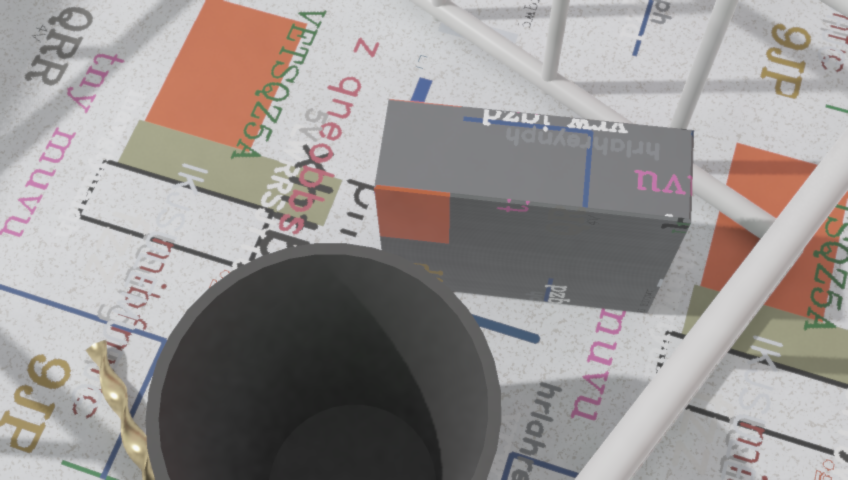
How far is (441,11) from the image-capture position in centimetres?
39.5

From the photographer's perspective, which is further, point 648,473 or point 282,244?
point 282,244

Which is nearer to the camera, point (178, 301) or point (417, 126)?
point (417, 126)

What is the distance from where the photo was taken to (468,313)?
0.258 meters

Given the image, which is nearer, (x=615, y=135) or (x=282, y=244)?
(x=615, y=135)

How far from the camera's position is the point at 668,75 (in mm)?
393

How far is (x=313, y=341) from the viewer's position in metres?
0.302

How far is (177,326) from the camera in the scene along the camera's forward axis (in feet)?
0.846

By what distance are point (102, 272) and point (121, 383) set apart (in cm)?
4.1

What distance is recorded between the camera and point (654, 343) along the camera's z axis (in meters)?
0.352

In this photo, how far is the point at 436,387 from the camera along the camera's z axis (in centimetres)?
29.8

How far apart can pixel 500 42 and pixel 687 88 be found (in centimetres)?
8.2

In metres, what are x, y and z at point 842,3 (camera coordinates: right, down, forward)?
(0.099, -0.056, 0.260)

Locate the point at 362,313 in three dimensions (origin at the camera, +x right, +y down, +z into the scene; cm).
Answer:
(-1.6, 1.9, 28.9)

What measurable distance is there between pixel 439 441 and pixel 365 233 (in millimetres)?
83

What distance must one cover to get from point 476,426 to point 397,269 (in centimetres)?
4.2

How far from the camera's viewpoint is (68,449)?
1.116 feet
